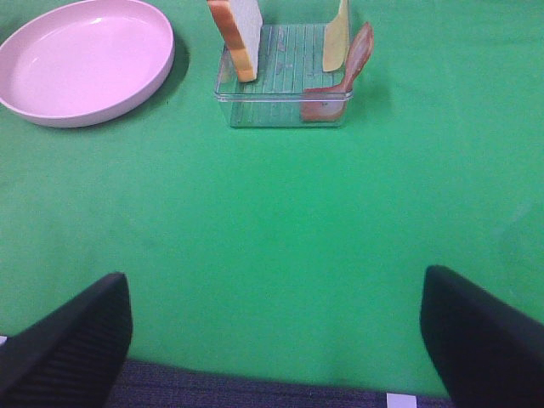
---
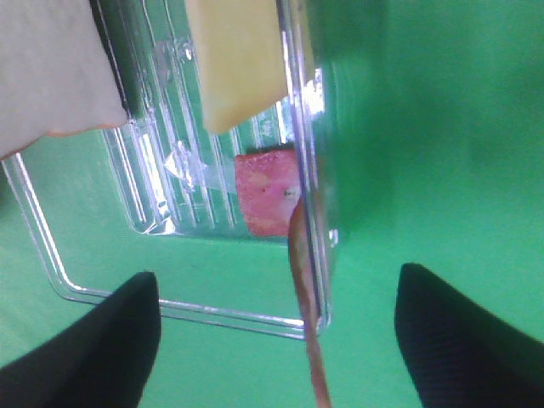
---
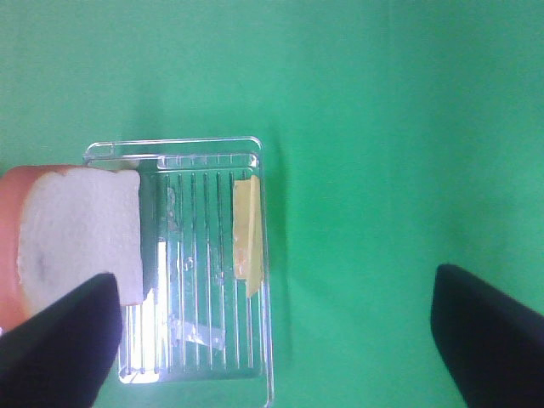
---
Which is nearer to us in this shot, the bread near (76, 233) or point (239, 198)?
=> bread near (76, 233)
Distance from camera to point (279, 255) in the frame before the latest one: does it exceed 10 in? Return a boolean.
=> False
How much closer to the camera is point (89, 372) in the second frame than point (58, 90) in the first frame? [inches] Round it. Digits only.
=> 16
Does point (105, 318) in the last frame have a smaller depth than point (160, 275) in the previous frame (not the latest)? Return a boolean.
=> True
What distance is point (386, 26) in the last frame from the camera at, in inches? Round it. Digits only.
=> 14
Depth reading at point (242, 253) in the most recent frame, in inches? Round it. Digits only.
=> 14
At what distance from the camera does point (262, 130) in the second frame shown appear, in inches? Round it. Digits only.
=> 7
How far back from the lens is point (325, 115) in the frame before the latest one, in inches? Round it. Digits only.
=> 7
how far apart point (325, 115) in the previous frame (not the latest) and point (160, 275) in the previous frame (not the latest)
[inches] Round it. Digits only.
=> 6
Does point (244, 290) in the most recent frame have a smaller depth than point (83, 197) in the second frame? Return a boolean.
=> False
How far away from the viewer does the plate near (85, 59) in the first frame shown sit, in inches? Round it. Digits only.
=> 20
